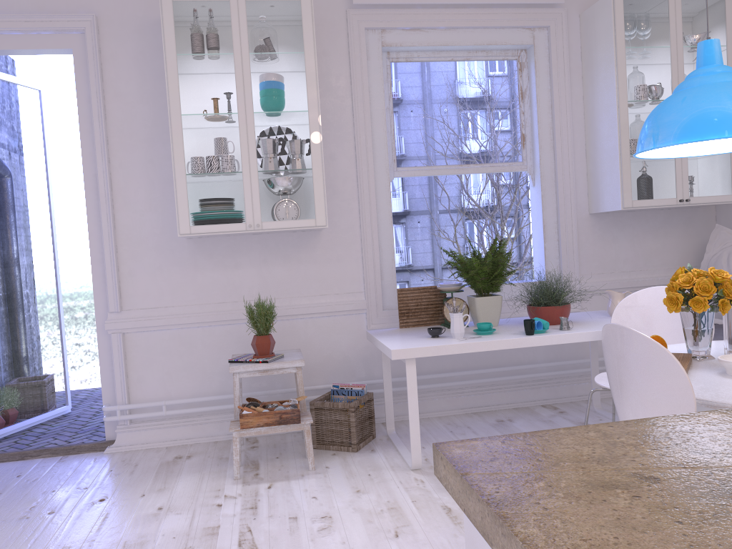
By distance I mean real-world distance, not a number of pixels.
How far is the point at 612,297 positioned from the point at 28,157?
400 centimetres

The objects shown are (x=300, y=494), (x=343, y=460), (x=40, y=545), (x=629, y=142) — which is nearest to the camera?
(x=40, y=545)

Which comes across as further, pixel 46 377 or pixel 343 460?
pixel 46 377

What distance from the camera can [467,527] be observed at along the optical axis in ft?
2.48

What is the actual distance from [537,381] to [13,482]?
314 centimetres

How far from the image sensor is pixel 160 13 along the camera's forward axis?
3.39m

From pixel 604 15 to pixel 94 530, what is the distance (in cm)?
393

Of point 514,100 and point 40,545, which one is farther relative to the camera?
point 514,100

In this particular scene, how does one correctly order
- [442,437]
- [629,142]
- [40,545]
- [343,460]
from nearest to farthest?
[40,545], [343,460], [442,437], [629,142]

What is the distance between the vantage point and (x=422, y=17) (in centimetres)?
401

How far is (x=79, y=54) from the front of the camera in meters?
3.74

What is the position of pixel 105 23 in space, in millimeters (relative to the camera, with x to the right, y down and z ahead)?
(-1525, -1466, 3709)

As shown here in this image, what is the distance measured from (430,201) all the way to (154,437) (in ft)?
15.1

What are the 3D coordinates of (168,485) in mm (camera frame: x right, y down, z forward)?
(-978, 1046, 3138)

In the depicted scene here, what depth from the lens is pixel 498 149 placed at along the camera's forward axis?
4280 millimetres

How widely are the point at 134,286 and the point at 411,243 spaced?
418 cm

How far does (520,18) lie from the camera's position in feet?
13.5

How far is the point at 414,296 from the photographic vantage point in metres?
3.76

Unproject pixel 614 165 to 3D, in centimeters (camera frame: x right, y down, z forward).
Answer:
(153, -67, 390)

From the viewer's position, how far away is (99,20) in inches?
146

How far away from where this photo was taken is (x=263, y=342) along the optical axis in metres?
3.41

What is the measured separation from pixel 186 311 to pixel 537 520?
3.44 m

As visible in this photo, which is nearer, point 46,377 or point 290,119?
point 290,119
